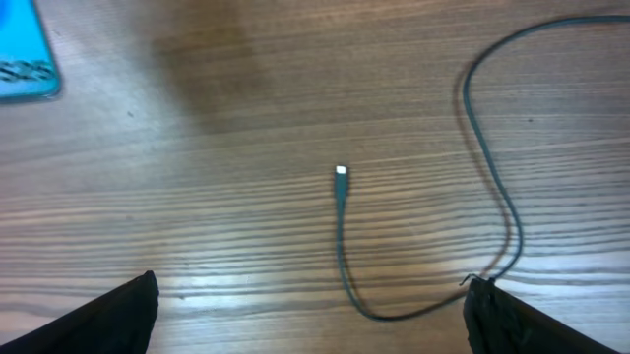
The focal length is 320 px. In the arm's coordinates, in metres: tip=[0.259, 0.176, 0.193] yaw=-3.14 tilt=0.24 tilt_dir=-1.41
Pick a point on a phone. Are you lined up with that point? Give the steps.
Phone: pixel (30, 73)
Where the gripper would land: (322, 172)
Error right in the image ≈ -0.131 m
Error up in the image ≈ 0.071 m
Image right, in the arm's axes = (cos(yaw), sin(yaw)) = (cos(-3.14), sin(-3.14)) = (-1.000, -0.002)
Image up, in the arm's axes = (-sin(yaw), cos(yaw)) = (0.002, -1.000)
Move = error right * image right + error up * image up = -0.131 * (-1.000, -0.002) + 0.071 * (0.002, -1.000) = (0.131, -0.071) m
New position = tip + move = (0.259, 0.176) + (0.131, -0.071) = (0.390, 0.105) m
Length of the move = sqrt(0.131^2 + (-0.071)^2) = 0.149 m
Lined up (within 0.02 m)? 0.149 >= 0.02, so no
